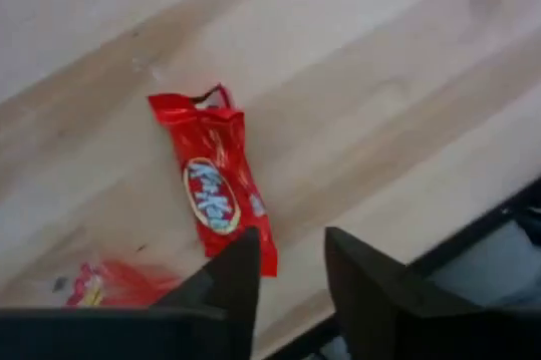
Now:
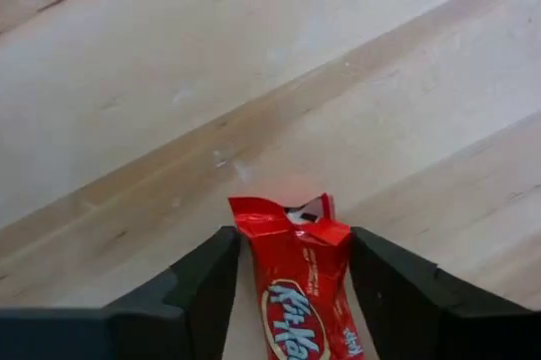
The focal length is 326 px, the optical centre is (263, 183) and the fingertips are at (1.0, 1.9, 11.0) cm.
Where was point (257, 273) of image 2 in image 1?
[177, 154]
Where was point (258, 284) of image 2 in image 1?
[179, 160]
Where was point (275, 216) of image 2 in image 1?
[186, 107]
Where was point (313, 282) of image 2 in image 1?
[220, 157]
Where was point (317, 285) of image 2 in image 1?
[224, 159]
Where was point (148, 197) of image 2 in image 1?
[82, 98]
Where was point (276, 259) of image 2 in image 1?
[190, 141]
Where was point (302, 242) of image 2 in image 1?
[208, 124]
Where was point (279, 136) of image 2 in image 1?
[185, 44]
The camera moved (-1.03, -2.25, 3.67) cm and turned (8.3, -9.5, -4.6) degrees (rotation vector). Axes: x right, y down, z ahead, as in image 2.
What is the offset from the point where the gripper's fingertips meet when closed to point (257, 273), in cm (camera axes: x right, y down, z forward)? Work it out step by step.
Same point in image 1: (177, 154)
Lens distortion: small
With the camera's turn undone = (177, 154) rotated by (-8.3, 9.5, 4.6) degrees = (234, 197)
Parallax in y = 197 - 273 = -76 px
Pixels from centre = 197 - 183 = 14 px
Depth = (focal length * move down - pixels from centre * move ahead) / parallax = (326 * (-2.25) - 14 * 3.67) / (-76) = (-733.5 - 51.38) / (-76) = -784.88 / (-76) = 10.3 cm
Right of the camera = (x - centre x) * depth / focal length = (257 - 263) * 10.3 / 326 = -0.2 cm
Down from the camera = (y - centre y) * depth / focal length = (273 - 183) * 10.3 / 326 = 2.8 cm
Offset = (right, down, depth) - fingertips = (-0.2, 2.8, 10.3) - (1.0, 1.9, 11.0) = (-1.2, 0.9, -0.7) cm
Would the fingertips close on that exact spot? yes
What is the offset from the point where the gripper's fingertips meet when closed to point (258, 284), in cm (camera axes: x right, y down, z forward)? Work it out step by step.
Same point in image 1: (179, 160)
Lens distortion: small
With the camera's turn undone = (179, 160) rotated by (-8.3, 9.5, 4.6) degrees = (235, 203)
Parallax in y = 203 - 284 = -81 px
Pixels from centre = 203 - 183 = 20 px
Depth = (focal length * move down - pixels from centre * move ahead) / parallax = (326 * (-2.25) - 20 * 3.67) / (-81) = (-733.5 - 73.4) / (-81) = -806.9 / (-81) = 10.0 cm
Right of the camera = (x - centre x) * depth / focal length = (258 - 263) * 10.0 / 326 = -0.2 cm
Down from the camera = (y - centre y) * depth / focal length = (284 - 183) * 10.0 / 326 = 3.1 cm
Offset = (right, down, depth) - fingertips = (-0.2, 3.1, 10.0) - (1.0, 1.9, 11.0) = (-1.2, 1.2, -1.0) cm
Would the fingertips close on that exact spot? yes
